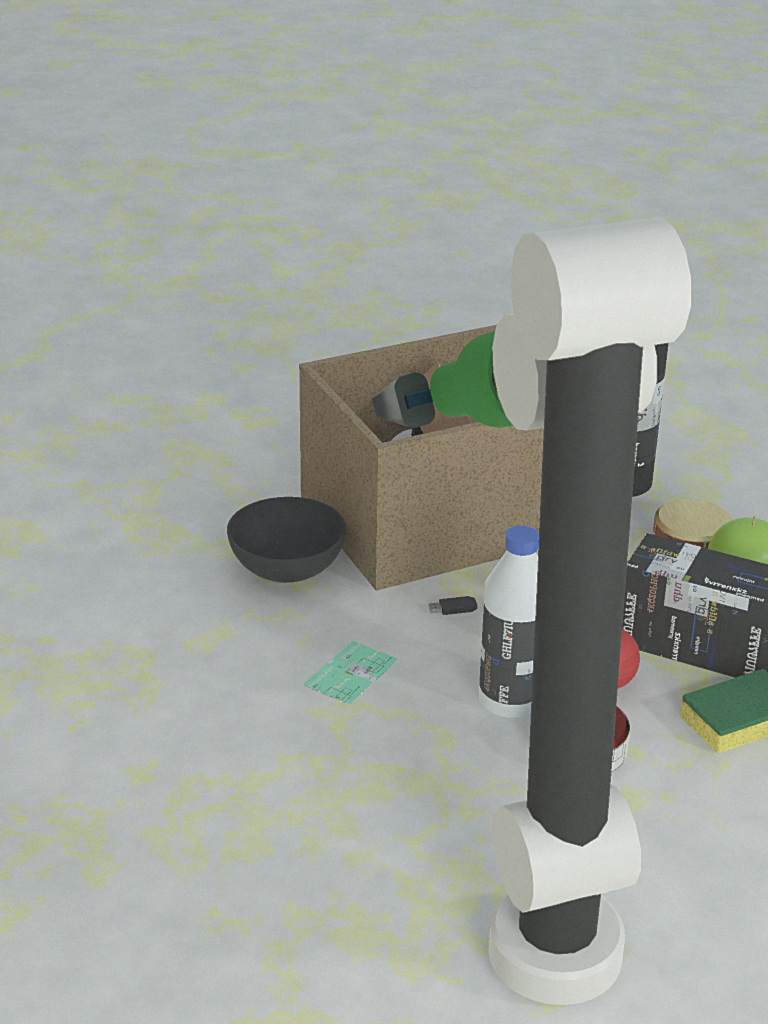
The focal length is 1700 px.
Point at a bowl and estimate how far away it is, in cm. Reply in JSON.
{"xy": [286, 537], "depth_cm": 182.8}
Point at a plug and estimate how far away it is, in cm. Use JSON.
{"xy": [454, 605], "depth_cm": 173.1}
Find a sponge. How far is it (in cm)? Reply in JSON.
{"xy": [729, 711], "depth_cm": 156.2}
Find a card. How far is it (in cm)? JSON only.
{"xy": [350, 672], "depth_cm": 164.6}
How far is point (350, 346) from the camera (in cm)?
224.2
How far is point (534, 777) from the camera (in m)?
1.230
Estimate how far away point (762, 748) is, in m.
1.560
